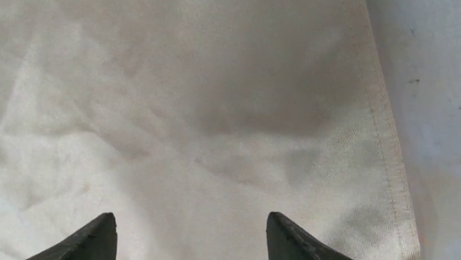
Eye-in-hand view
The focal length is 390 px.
The off-center distance of the cloth seen at <63, 85> from the gripper centerline is 7cm to the left.
For the fingertips to be even with the cloth seen at <63, 85>, the arm must advance 8cm.
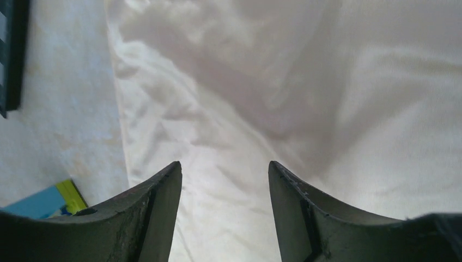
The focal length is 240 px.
The off-center distance of the cloth seen at <310, 84> from the gripper centerline is 6cm to the right.
For the fingertips to be even with the cloth seen at <310, 84>, the arm must advance 6cm.
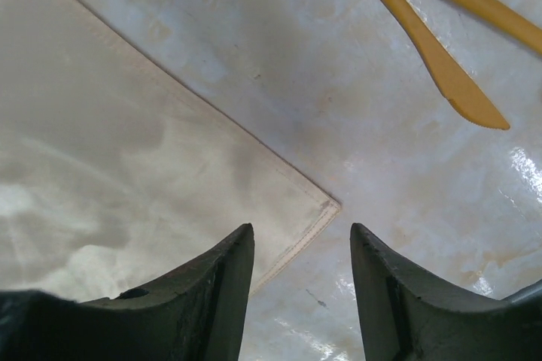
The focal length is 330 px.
The off-center distance of the utensil seen at <470, 103> from the gripper centerline is 8cm to the right.
For the fingertips to be even with the utensil seen at <470, 103>, the arm must advance 5cm.
